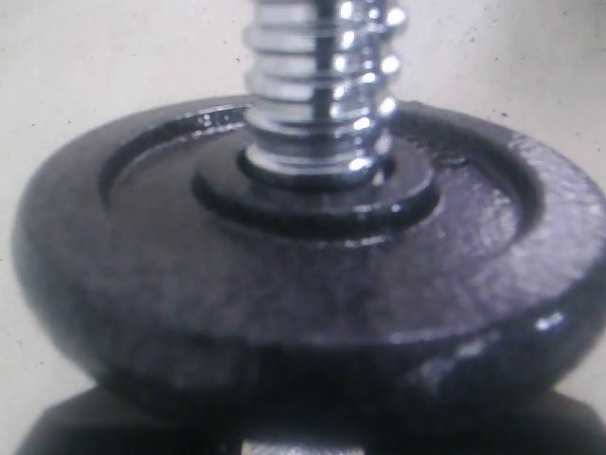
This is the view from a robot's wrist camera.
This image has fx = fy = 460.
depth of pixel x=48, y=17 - 27.4 centimetres
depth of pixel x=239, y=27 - 25.7 centimetres
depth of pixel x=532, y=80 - 23.5 centimetres
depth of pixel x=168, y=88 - 25.9 centimetres
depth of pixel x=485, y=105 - 23.7 centimetres
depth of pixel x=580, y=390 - 21.1 centimetres
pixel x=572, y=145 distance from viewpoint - 22.8 centimetres
